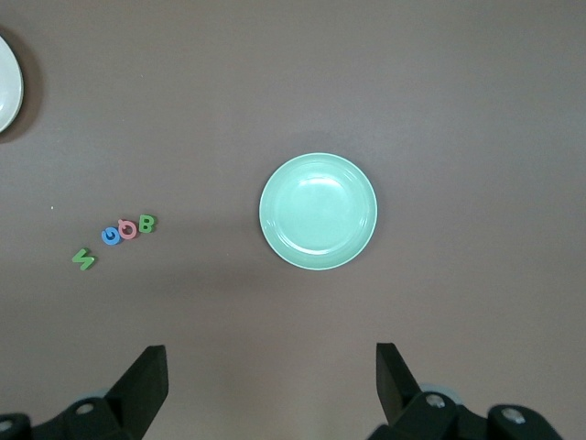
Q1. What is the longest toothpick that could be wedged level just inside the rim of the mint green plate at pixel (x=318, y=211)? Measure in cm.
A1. About 18.5 cm

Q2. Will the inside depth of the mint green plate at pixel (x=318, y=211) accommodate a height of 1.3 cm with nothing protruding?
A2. Yes

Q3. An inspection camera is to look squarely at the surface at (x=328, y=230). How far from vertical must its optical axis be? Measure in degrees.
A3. About 1 deg

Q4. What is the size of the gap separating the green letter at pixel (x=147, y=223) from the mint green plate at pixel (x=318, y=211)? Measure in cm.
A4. About 18.2 cm

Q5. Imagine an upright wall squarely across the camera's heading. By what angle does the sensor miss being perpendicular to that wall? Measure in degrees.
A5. About 7 deg

